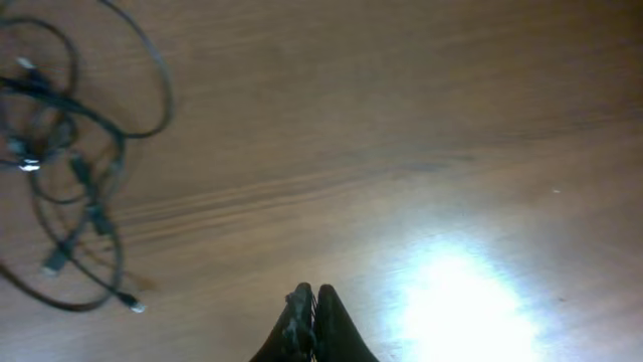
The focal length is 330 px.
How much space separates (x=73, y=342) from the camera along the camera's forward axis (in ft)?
1.084

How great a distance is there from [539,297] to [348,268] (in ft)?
0.808

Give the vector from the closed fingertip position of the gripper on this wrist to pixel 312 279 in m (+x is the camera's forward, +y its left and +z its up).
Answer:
(0.265, 0.006, -0.074)

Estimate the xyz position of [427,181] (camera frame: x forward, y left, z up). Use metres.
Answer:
(0.372, -0.124, -0.002)

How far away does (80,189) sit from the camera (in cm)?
32.3

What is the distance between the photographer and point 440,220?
37.6 cm

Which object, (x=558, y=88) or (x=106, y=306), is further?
(x=558, y=88)

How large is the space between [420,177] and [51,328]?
0.417 metres

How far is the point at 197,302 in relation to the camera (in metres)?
0.345

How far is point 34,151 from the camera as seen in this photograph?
316mm

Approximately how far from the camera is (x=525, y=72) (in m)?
0.381

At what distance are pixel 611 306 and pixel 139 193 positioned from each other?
0.583 metres

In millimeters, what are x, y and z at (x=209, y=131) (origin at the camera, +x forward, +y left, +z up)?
(337, 113, 51)

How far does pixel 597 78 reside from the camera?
0.394m

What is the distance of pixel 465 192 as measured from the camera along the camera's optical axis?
37.9 centimetres

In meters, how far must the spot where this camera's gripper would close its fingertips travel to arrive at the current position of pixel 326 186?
0.263

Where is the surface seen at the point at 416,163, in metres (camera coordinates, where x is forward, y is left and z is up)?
(0.369, -0.110, 0.019)

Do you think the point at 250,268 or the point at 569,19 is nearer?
the point at 250,268

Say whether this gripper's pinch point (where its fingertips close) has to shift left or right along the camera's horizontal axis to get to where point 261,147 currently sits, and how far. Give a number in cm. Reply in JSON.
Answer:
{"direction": "left", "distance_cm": 6.0}

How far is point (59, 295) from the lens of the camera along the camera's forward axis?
326 millimetres

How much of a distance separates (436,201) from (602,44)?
28.2cm

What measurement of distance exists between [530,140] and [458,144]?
0.093 meters

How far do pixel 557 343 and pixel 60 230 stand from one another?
23.04 inches

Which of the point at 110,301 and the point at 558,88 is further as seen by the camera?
the point at 558,88

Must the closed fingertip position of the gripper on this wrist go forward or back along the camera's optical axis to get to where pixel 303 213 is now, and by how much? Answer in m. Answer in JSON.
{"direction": "forward", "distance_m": 0.260}
